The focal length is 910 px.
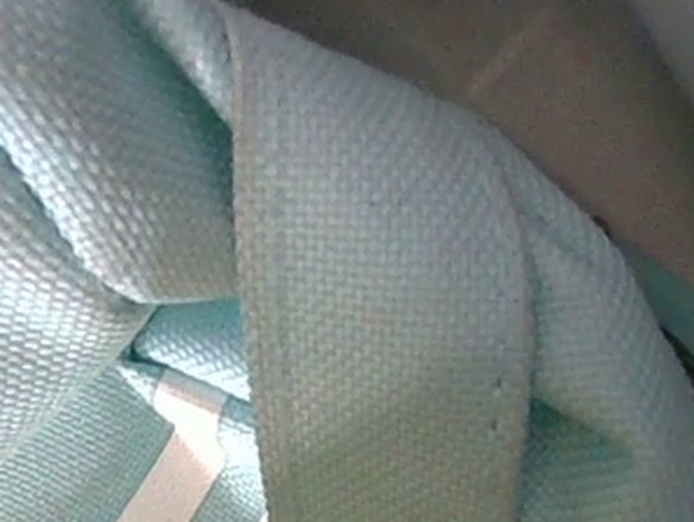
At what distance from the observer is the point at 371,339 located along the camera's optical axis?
0.082 m

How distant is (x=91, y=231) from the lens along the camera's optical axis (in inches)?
3.02

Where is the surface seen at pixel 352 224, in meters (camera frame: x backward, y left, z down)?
(-0.081, 0.000, -0.003)

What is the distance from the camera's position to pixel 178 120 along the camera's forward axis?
81mm

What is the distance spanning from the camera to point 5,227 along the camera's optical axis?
0.076 metres

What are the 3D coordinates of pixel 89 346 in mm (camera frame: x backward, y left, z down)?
(-84, 24, 8)

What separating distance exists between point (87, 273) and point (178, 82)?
1.9 cm

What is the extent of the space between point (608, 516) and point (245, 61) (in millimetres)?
54

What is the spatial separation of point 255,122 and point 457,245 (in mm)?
21

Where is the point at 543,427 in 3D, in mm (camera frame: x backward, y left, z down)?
(-90, -19, 17)

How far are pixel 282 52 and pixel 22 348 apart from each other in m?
0.036

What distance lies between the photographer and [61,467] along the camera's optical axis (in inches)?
4.18

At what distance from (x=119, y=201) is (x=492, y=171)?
3.4 centimetres

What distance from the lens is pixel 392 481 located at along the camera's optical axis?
0.276 feet

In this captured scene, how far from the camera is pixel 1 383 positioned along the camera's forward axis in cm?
8.3

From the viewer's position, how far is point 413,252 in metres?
0.082

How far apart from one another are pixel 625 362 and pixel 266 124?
0.040m

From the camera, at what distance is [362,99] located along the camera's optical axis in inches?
3.31
